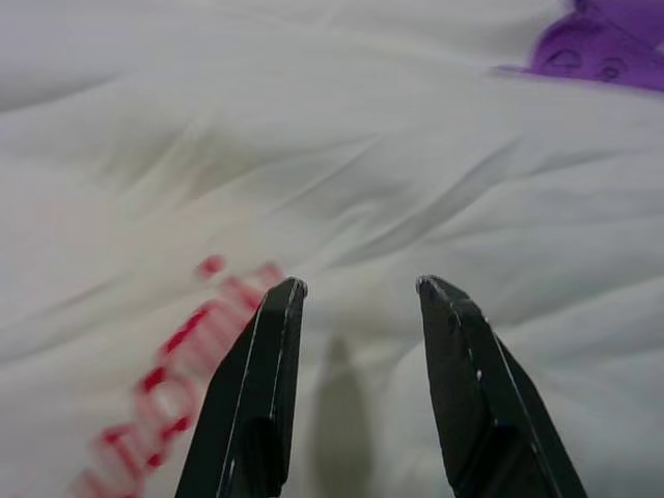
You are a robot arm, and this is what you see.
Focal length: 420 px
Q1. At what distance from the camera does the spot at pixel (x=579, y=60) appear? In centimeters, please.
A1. 19.7

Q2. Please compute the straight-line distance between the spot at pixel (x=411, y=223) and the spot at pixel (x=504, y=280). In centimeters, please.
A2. 3.6

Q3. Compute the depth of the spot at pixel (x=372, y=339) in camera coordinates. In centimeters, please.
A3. 13.1

